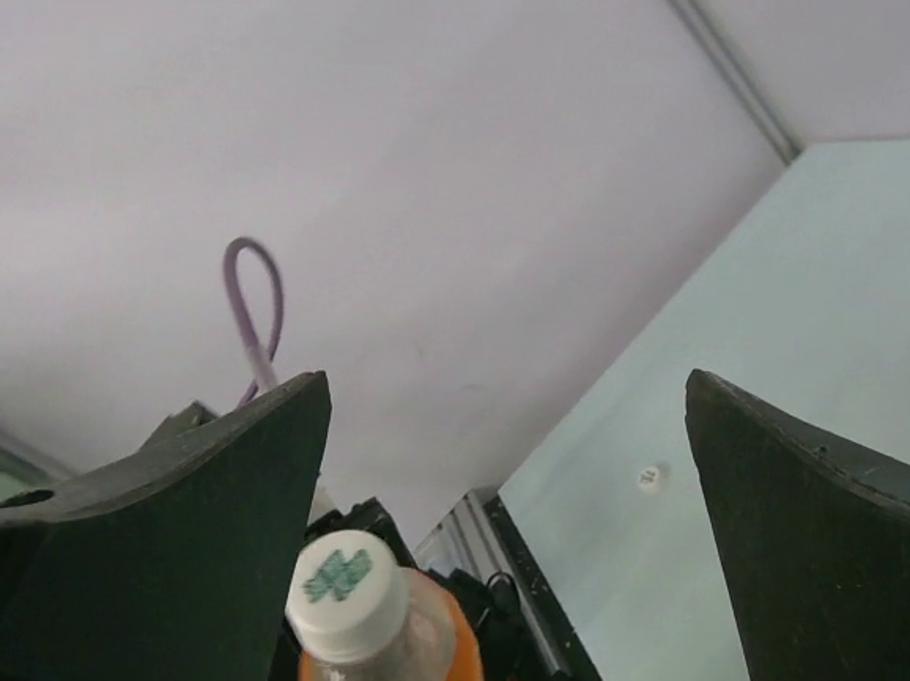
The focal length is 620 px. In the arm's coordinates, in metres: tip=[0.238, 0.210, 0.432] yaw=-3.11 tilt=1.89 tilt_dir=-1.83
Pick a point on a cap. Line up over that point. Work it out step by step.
Cap: pixel (348, 601)
Spot straight below the gripper: below the picture
Offset right in the picture ≈ -0.070 m
Offset up in the picture ≈ -0.015 m, ignoring height (the point only appears above the landing spot because of the viewpoint)
Picture right, in the arm's axes = (cos(yaw), sin(yaw)) = (cos(-3.11), sin(-3.11)) = (-1.000, -0.032)
Picture up, in the arm's axes = (-sin(yaw), cos(yaw)) = (0.032, -1.000)
Move = offset right × picture right + offset up × picture up = -0.070 × (-1.000, -0.032) + (-0.015) × (0.032, -1.000) = (0.070, 0.017) m
New position = tip + move = (0.238, 0.210) + (0.070, 0.017) = (0.308, 0.227) m
Length of the move = √(0.070² + 0.017²) = 0.072 m
Lined up before the move (within 0.02 m)? 0.072 ≥ 0.02, so no
